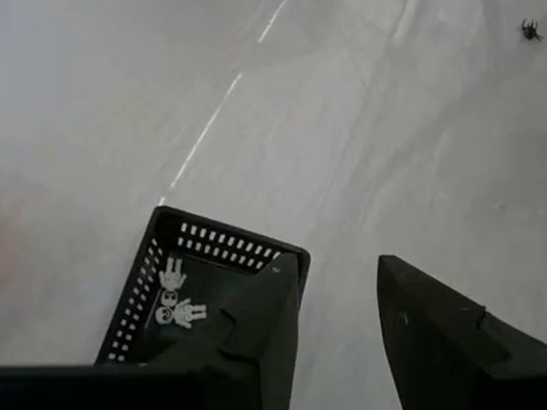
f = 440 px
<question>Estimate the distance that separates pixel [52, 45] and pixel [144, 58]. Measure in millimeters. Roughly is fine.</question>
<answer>74 millimetres.</answer>
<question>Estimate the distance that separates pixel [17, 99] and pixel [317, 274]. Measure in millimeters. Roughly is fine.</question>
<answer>279 millimetres.</answer>
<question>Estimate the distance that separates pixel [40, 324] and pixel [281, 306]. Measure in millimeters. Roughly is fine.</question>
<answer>293 millimetres.</answer>
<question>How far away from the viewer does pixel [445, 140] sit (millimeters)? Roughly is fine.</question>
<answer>445 millimetres.</answer>
